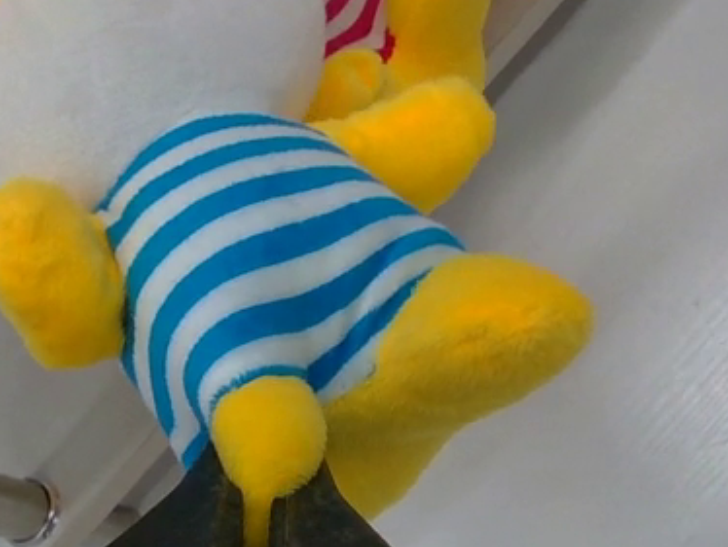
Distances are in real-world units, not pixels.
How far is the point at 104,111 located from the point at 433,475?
0.738ft

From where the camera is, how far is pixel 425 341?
12.7 centimetres

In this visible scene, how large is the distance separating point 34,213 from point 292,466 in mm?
67

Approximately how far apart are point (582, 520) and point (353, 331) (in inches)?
8.18

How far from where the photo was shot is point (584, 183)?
0.36 m

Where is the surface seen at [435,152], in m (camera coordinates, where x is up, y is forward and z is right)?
(0.028, 0.183, 0.016)

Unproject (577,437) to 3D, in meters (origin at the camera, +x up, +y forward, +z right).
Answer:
(-0.067, 0.313, 0.087)

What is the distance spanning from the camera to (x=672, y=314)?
322 millimetres

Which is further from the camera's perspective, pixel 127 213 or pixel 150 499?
pixel 150 499

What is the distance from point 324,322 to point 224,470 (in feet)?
0.10

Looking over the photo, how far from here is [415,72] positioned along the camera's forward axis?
0.870 feet

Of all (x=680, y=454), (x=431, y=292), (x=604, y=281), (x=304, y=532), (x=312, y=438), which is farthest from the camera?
(x=604, y=281)

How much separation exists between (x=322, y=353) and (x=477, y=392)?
2.7 cm

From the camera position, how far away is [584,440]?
12.26 inches

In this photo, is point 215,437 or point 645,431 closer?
point 215,437

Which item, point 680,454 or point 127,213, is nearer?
point 127,213

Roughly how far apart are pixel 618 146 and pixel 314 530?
31.2 centimetres

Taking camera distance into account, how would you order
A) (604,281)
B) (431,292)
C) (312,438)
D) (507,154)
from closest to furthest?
(312,438) < (431,292) < (604,281) < (507,154)

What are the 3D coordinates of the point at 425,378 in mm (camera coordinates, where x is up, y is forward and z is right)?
(-18, 127, 10)

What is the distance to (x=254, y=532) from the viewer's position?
0.09 m

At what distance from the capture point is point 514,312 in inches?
4.87

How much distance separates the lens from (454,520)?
0.31 m

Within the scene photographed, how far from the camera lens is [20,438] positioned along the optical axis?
1.048ft
